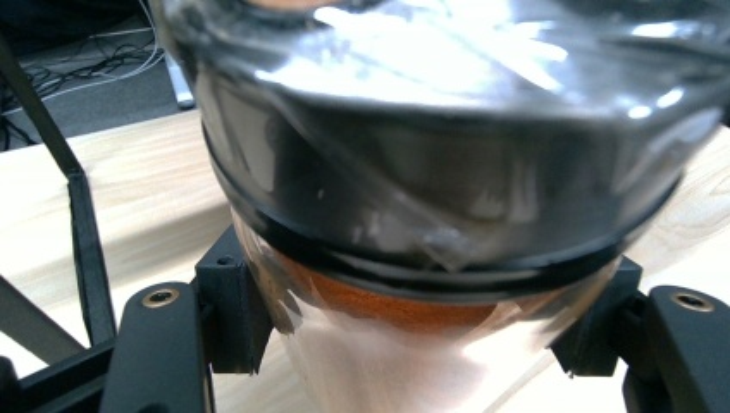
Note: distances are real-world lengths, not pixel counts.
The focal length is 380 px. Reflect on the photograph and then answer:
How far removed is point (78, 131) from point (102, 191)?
56.64 inches

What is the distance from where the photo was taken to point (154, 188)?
0.30 meters

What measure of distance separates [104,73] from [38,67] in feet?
0.78

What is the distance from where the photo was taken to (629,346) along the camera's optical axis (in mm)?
70

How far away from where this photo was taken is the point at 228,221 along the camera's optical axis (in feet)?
0.93

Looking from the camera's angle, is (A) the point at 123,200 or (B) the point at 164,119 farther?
(B) the point at 164,119

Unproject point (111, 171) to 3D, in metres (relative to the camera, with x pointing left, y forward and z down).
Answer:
(0.211, 0.308, -0.030)

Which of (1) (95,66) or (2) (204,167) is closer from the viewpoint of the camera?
(2) (204,167)

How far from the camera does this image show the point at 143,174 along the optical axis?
1.007 feet

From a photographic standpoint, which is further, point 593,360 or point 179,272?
point 179,272

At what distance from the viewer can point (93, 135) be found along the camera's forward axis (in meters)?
0.34

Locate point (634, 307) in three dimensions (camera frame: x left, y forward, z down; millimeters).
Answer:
(-54, 74, 20)

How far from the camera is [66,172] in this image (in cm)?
29.3

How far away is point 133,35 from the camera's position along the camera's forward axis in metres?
1.84

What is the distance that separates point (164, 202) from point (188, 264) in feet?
0.21

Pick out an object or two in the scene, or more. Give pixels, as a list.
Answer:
- jar [431, 172]

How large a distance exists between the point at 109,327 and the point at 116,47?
2.11 meters

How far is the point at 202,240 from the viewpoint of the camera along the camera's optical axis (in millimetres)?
272
